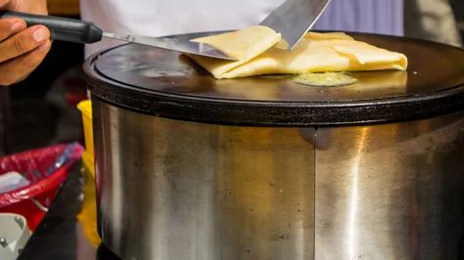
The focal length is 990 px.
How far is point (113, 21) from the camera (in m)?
1.260
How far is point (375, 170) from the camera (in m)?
0.832
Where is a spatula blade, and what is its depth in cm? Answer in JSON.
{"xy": [173, 45], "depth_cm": 95.5}
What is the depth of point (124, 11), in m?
1.243
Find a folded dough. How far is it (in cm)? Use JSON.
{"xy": [296, 59], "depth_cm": 95.7}
